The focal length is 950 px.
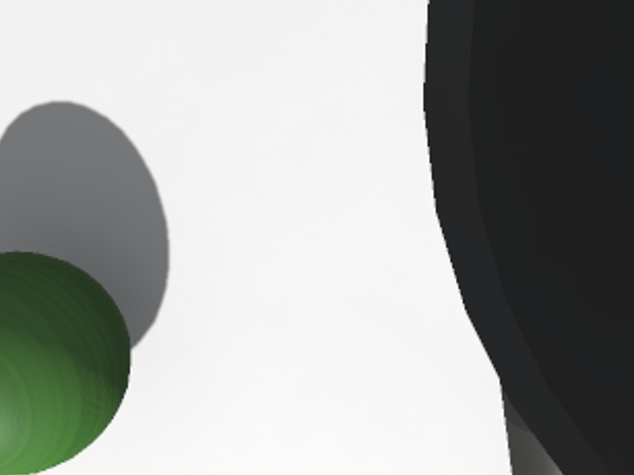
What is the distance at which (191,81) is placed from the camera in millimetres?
185

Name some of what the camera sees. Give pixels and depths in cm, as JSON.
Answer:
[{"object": "ball", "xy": [11, 364], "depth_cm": 17.0}]

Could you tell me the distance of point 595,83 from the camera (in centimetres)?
9.9

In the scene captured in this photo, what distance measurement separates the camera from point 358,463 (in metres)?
0.198

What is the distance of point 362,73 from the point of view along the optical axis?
0.173 metres

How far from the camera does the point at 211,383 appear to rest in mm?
204
